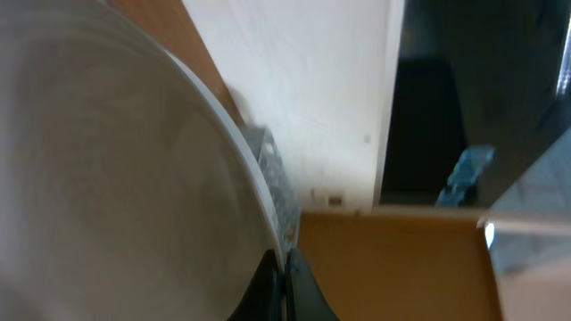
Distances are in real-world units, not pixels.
the point at [389, 234] → the point at [470, 197] length	14.2 inches
estimated depth of the point at [280, 143]	34.5 inches
the point at [380, 28] / the point at [382, 290] distance	38.2 inches
camera-nearest of the point at [260, 81] and the point at [470, 197]	The point at [260, 81]
the point at [382, 290] depth from viewpoint	43.8 inches
farther from viewpoint the point at [389, 234] vs the point at [380, 28]	The point at [389, 234]
range to the point at [389, 187]	47.8 inches
